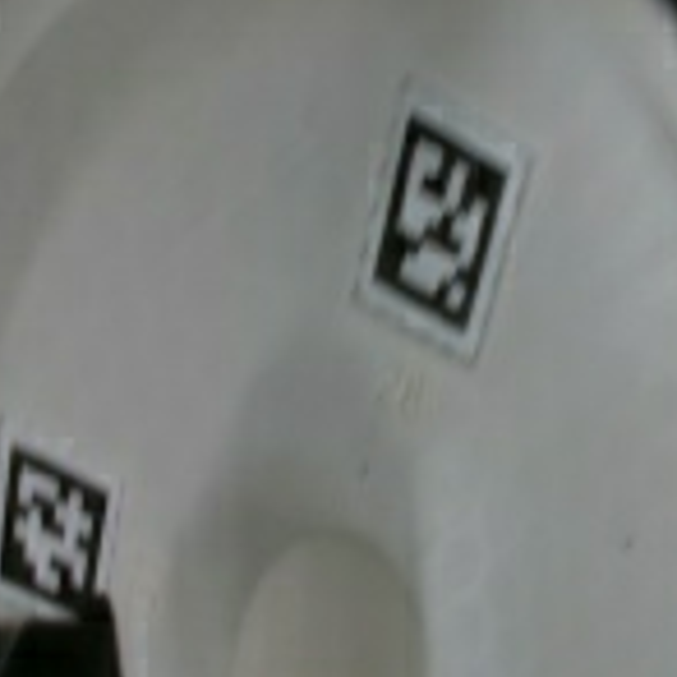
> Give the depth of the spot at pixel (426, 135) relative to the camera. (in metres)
0.135
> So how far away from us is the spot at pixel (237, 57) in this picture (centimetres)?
13.3
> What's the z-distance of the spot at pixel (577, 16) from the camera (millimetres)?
127
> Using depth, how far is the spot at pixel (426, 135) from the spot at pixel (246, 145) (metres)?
0.034
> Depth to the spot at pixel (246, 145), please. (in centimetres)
13.7
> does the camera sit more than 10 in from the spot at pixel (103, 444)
no
